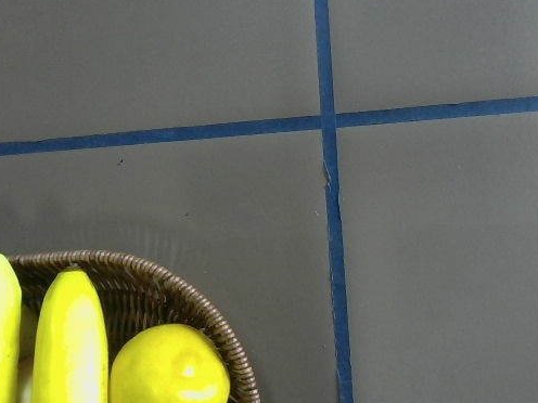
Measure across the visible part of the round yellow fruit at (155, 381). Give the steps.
Physical size ≈ 7.0 cm
Endpoints: (110, 381), (229, 381)
Apparent size = 229 - 110 = 119 px
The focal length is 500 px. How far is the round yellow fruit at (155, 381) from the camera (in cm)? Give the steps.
Distance from the camera = focal length × physical size / apparent size = 500 × 7.0 / 119 = 29.4 cm
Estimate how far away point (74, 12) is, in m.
0.382
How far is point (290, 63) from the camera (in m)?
0.363
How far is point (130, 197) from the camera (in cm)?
37.5
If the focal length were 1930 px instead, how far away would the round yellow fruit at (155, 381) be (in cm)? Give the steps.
Distance from the camera = focal length × physical size / apparent size = 1930 × 7.0 / 119 = 113.5 cm
